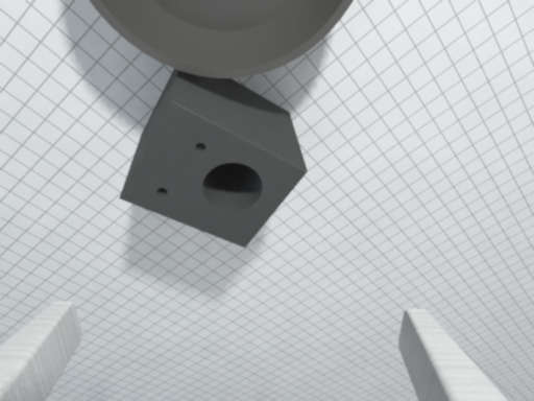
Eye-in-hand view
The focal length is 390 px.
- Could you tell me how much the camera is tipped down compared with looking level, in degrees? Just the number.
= 52
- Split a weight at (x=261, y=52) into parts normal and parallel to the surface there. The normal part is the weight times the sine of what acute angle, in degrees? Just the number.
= 7
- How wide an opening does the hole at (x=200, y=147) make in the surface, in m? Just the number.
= 0.005
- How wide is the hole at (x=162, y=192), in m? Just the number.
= 0.005
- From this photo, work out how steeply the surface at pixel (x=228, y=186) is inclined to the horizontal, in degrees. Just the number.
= 90
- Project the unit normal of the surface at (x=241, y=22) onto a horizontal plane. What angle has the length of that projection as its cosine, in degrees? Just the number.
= 90
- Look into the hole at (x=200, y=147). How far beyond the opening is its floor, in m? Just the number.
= 0.004
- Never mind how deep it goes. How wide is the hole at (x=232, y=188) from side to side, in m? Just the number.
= 0.030
